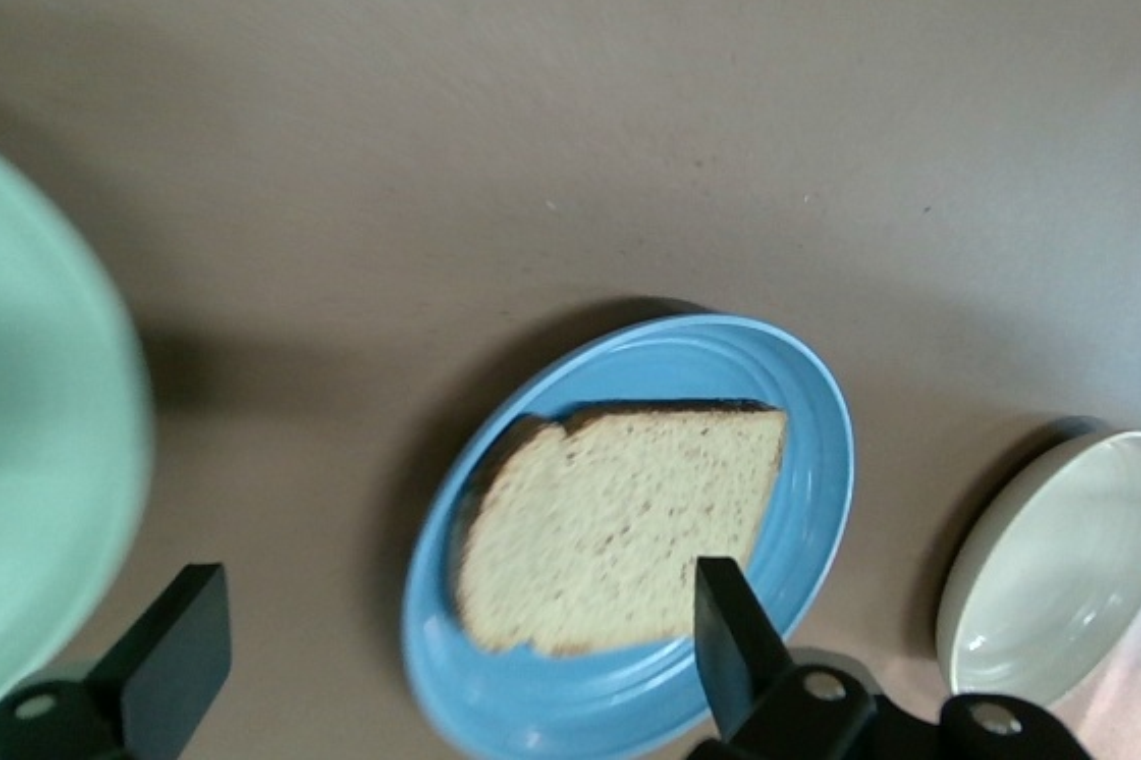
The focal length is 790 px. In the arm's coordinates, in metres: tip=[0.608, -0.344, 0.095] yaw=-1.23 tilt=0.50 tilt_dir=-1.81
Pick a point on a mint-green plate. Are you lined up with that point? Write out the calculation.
Mint-green plate: pixel (5, 439)
Where the gripper would land: (345, 368)
Offset right in the image ≈ -0.095 m
Offset up in the image ≈ 0.003 m
Image right, in the arm's axes = (cos(yaw), sin(yaw)) = (cos(-1.23), sin(-1.23)) = (0.334, -0.942)
Image up, in the arm's axes = (-sin(yaw), cos(yaw)) = (0.942, 0.334)
Move = offset right * image right + offset up * image up = -0.095 * (0.334, -0.942) + 0.003 * (0.942, 0.334) = (-0.029, 0.090) m
New position = tip + move = (0.608, -0.344) + (-0.029, 0.090) = (0.579, -0.254) m
Length of the move = sqrt((-0.029)^2 + 0.090^2) = 0.095 m
Lined up (within 0.02 m)? 0.095 >= 0.02, so no
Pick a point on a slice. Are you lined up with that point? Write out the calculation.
Slice: pixel (593, 510)
Where the gripper would land: (345, 368)
Offset right in the image ≈ 0.085 m
Offset up in the image ≈ -0.072 m
Image right, in the arm's axes = (cos(yaw), sin(yaw)) = (cos(-1.23), sin(-1.23)) = (0.334, -0.942)
Image up, in the arm's axes = (-sin(yaw), cos(yaw)) = (0.942, 0.334)
Move = offset right * image right + offset up * image up = 0.085 * (0.334, -0.942) + (-0.072) * (0.942, 0.334) = (-0.039, -0.104) m
New position = tip + move = (0.608, -0.344) + (-0.039, -0.104) = (0.569, -0.448) m
Length of the move = sqrt((-0.039)^2 + (-0.104)^2) = 0.111 m
Lined up (within 0.02 m)? 0.111 >= 0.02, so no
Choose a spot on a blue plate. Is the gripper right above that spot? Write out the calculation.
Blue plate: pixel (516, 703)
Where the gripper would land: (345, 368)
Offset right in the image ≈ 0.050 m
Offset up in the image ≈ -0.152 m
Image right, in the arm's axes = (cos(yaw), sin(yaw)) = (cos(-1.23), sin(-1.23)) = (0.334, -0.942)
Image up, in the arm's axes = (-sin(yaw), cos(yaw)) = (0.942, 0.334)
Move = offset right * image right + offset up * image up = 0.050 * (0.334, -0.942) + (-0.152) * (0.942, 0.334) = (-0.126, -0.098) m
New position = tip + move = (0.608, -0.344) + (-0.126, -0.098) = (0.482, -0.442) m
Length of the move = sqrt((-0.126)^2 + (-0.098)^2) = 0.160 m
Lined up (within 0.02 m)? 0.160 >= 0.02, so no
